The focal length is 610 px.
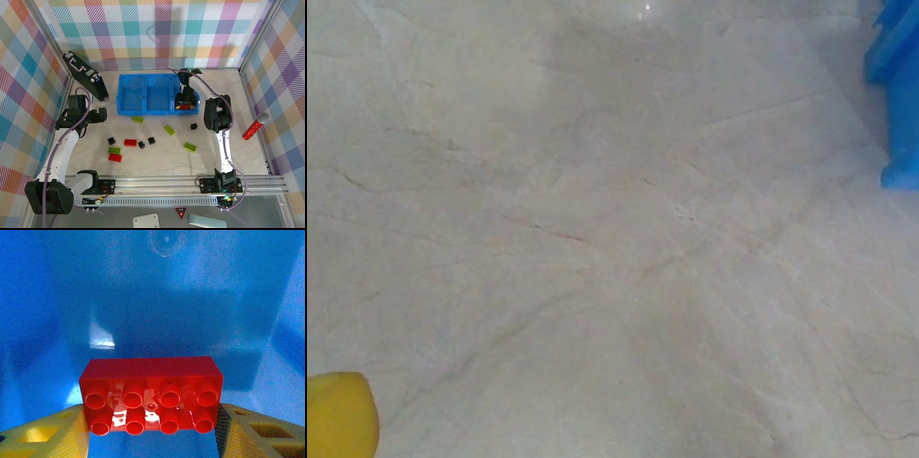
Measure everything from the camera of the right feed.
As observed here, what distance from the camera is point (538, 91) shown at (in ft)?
0.973

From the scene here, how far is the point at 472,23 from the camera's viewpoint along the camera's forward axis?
0.306 metres

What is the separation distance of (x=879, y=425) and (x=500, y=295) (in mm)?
175

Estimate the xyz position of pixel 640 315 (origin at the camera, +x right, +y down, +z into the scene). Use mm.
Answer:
(13, 38, 273)

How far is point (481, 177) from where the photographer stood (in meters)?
0.291

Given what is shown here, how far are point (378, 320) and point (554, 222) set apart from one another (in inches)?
3.47

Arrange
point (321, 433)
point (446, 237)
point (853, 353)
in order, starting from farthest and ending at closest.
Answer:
point (446, 237)
point (853, 353)
point (321, 433)

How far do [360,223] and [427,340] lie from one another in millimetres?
64

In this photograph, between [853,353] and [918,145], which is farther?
[853,353]

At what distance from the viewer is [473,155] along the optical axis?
29.3cm

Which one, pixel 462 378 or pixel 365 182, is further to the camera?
pixel 365 182

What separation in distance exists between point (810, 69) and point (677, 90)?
0.219 feet

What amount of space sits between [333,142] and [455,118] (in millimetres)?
59

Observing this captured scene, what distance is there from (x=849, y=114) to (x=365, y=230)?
0.773 ft

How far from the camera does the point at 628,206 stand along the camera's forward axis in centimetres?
28.2

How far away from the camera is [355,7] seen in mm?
313

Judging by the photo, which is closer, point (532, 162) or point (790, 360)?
point (790, 360)

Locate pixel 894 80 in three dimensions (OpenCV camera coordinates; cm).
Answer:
(13.1, -6.9, 26.7)

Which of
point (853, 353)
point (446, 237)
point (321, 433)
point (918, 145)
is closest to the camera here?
point (321, 433)

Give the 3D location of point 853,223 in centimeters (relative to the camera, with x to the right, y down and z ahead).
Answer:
(11.1, -0.2, 27.2)

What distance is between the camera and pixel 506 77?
299 mm

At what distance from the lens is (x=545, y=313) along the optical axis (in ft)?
0.909

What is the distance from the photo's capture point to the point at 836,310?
0.873 feet
